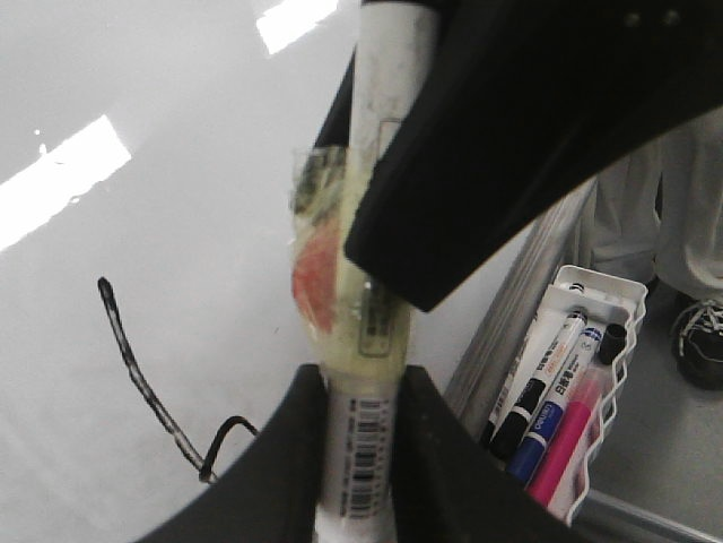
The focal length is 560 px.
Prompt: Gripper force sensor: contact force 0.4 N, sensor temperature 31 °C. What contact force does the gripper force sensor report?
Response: The gripper force sensor reports a contact force of 0.4 N.

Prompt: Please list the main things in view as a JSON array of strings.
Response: ["black gripper fingers", "white pen-like object in the gripper", "white basket", "markers", "glossy white surface", "metallic edge"]

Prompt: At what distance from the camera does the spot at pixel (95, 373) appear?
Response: Approx. 6.6 inches

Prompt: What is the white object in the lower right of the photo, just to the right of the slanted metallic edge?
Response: It is a small white plastic basket.

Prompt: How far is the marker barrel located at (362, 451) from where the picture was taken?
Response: Approx. 4.0 inches

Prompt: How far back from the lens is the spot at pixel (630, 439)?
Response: Approx. 47.0 inches

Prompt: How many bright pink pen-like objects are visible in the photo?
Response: Only one.

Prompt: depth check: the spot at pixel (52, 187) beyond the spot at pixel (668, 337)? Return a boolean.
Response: False

